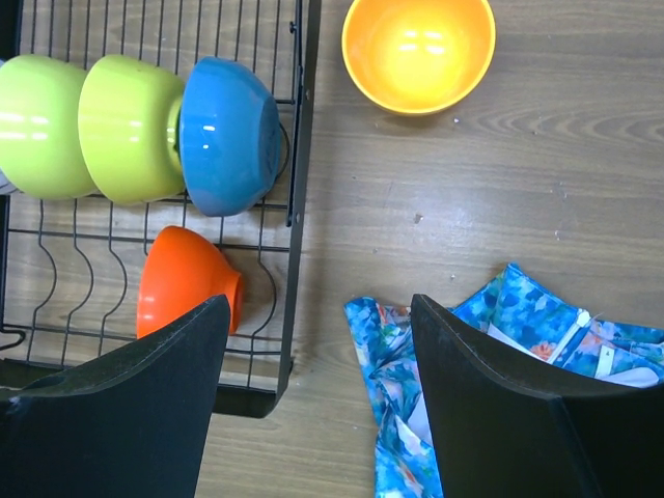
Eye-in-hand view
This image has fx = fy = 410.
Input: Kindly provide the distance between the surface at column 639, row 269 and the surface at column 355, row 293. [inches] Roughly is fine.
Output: 9in
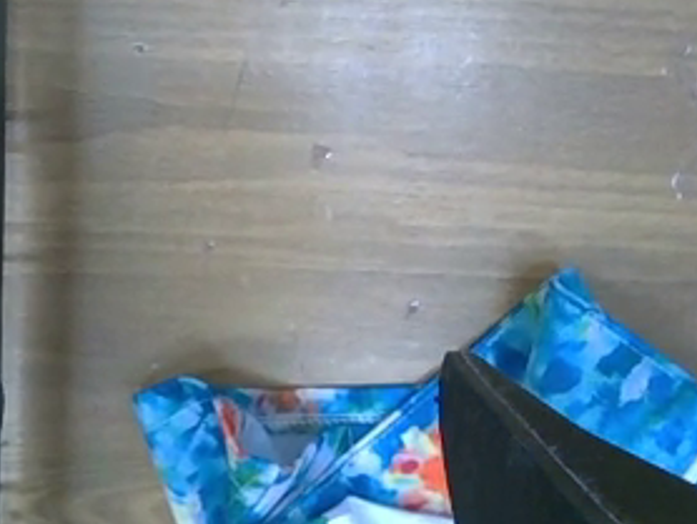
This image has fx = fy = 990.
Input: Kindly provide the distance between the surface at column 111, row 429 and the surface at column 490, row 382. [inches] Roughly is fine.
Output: 9in
